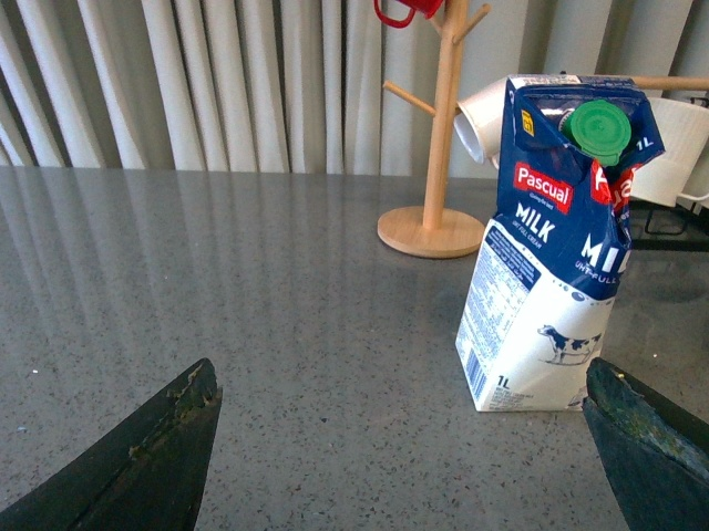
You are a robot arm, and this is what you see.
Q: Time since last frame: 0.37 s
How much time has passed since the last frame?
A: It has been 0.37 seconds since the last frame.
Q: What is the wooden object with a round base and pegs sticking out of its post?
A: It is a mug tree for hanging cups.
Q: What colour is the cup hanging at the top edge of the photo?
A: Red
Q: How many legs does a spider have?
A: Eight legs
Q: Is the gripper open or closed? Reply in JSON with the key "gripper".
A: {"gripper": "open"}
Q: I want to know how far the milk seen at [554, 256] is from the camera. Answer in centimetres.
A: 23.1 centimetres
